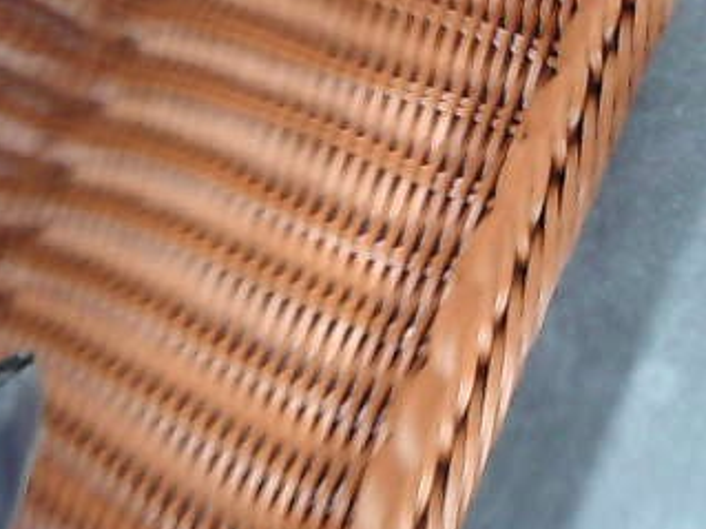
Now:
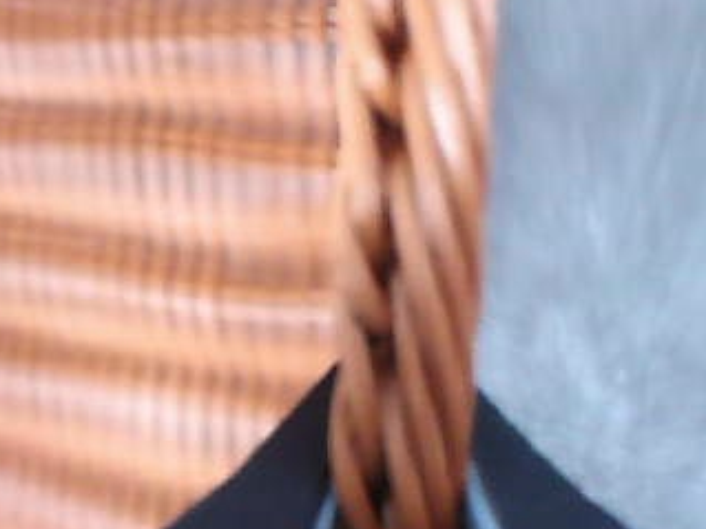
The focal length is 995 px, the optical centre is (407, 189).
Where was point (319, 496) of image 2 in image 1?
on the gripper
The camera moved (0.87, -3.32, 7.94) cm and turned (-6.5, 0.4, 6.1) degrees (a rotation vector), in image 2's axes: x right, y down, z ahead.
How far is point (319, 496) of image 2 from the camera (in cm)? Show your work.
Same point in image 1: it moves with the camera, so can't triangulate
Estimated depth ≈ 9.1 cm
